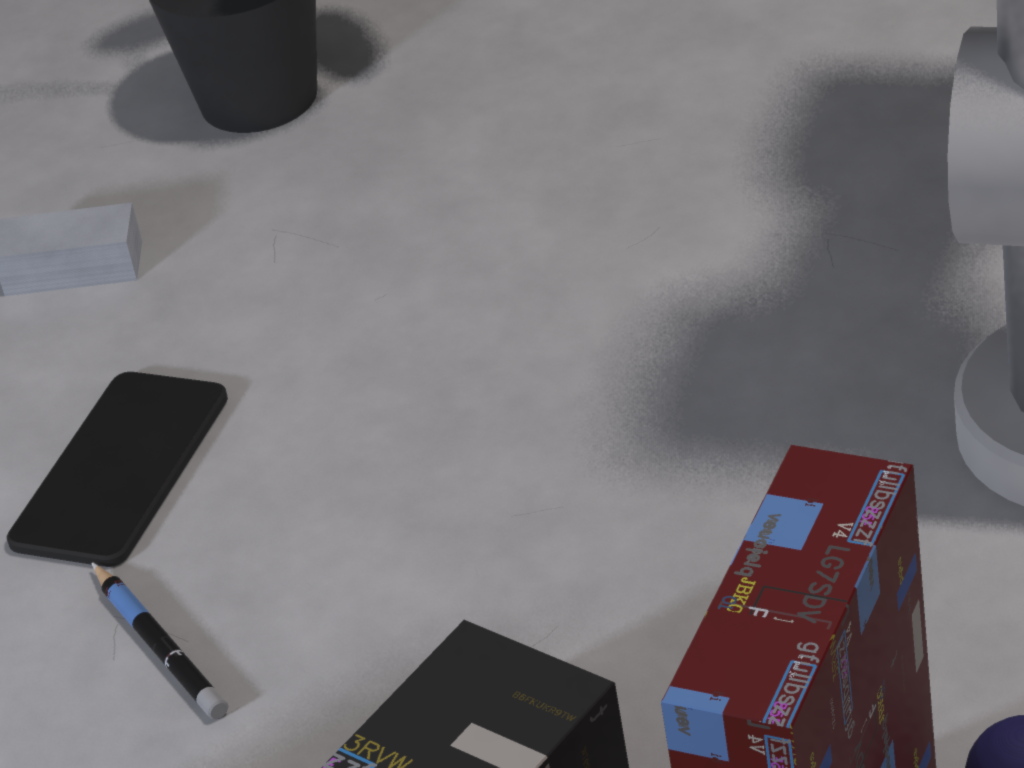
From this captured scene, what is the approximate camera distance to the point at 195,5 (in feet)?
6.162

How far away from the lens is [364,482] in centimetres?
166.1

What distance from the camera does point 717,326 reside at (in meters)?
1.723

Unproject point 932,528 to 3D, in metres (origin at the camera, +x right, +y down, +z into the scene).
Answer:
(0.215, 0.074, 1.571)

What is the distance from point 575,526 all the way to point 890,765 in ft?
1.058

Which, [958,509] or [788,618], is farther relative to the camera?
[958,509]

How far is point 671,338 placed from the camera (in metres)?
1.720

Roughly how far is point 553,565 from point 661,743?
14.3 centimetres

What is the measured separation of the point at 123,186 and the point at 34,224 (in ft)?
0.286

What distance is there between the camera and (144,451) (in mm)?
1695

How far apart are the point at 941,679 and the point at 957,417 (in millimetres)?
166

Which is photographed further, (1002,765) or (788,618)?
(1002,765)

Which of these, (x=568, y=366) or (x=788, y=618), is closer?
(x=788, y=618)

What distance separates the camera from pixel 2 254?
1823 mm

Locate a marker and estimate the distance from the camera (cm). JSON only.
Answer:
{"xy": [162, 644], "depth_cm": 156.8}

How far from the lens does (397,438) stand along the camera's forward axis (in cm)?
168.6

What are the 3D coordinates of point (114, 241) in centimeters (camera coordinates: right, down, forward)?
(-23.5, -8.4, 181.7)

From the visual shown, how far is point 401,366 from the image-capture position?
1734 millimetres
